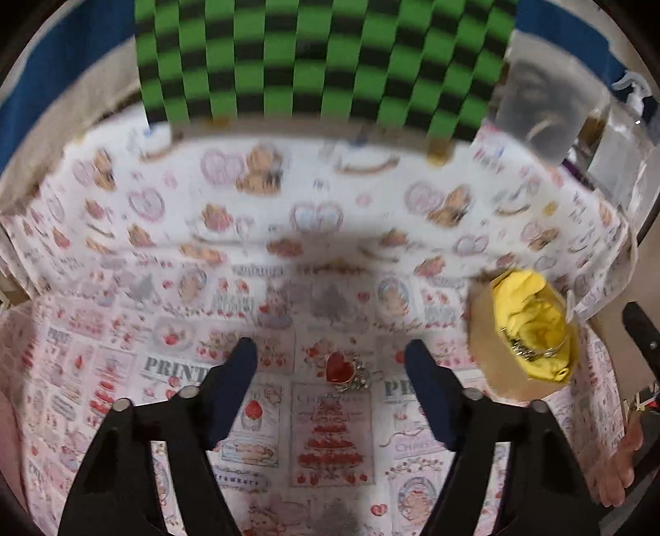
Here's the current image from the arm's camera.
<question>What's the camera's distance to the red heart brooch near [341, 368]? [centimeters] Roughly is fine.</question>
<answer>17 centimeters</answer>
<question>What's the camera's distance to the spot at [474, 324]? [centimeters] Roughly is fine.</question>
<answer>19 centimeters</answer>
<question>What's the camera's distance to the spot at [423, 85]? [centimeters] Roughly is fine.</question>
<answer>8 centimeters</answer>
<question>What's the camera's distance to the spot at [302, 354]? [centimeters] Roughly is fine.</question>
<answer>17 centimeters</answer>
<question>What's the camera's distance to the spot at [525, 220]? [centimeters] Roughly is fine.</question>
<answer>17 centimeters</answer>
<question>What's the camera's distance to the spot at [371, 456]? [centimeters] Roughly is fine.</question>
<answer>13 centimeters</answer>
<question>How far back from the lens is the spot at [385, 283]? [centimeters] Roughly is fine.</question>
<answer>22 centimeters</answer>
<question>depth from camera for the spot at [250, 187]
[centimeters] Roughly is fine.</question>
<answer>15 centimeters</answer>
